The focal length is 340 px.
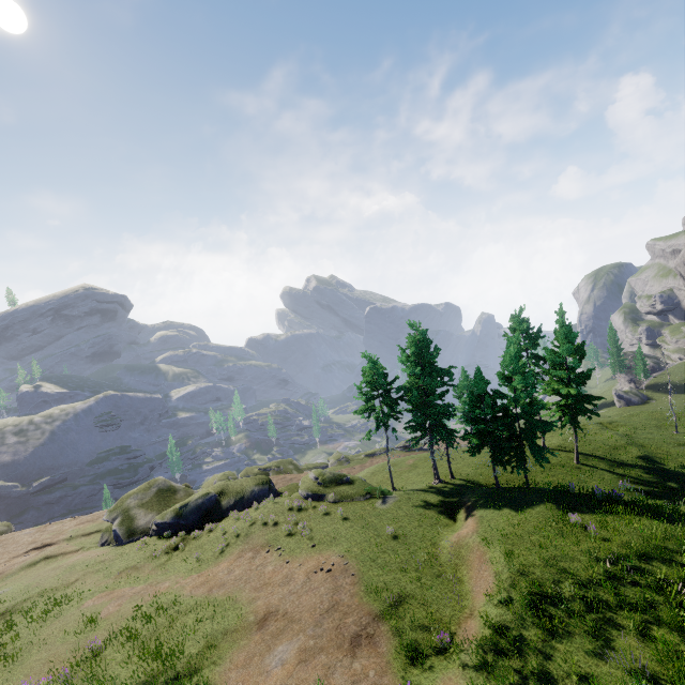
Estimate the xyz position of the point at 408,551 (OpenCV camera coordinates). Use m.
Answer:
(3.95, 12.55, 20.55)

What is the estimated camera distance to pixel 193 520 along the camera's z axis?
3253cm

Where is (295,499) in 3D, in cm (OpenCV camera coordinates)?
(-389, 1309, 2859)

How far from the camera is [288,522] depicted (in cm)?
2650

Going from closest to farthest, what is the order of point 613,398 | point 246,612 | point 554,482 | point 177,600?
point 246,612, point 177,600, point 554,482, point 613,398

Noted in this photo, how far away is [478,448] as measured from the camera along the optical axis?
2398 cm

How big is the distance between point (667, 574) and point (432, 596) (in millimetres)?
9779

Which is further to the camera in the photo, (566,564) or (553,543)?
(553,543)

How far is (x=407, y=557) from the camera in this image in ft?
66.0

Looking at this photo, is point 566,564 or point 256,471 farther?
point 256,471

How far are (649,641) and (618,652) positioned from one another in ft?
3.63

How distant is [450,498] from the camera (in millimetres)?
25391

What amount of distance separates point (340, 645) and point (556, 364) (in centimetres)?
2444

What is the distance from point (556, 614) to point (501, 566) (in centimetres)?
307

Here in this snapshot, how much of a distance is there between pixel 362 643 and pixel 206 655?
766cm

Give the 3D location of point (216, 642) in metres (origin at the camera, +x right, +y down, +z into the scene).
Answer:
(-6.21, 14.82, 16.91)

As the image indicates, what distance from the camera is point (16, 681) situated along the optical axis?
18.0m

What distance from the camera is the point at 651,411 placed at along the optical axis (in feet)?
126

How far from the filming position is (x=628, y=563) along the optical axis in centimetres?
1470

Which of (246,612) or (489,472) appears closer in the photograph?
(246,612)

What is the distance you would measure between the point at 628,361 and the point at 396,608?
8540cm

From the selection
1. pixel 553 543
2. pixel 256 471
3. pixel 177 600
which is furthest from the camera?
pixel 256 471

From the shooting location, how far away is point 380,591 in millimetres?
17281
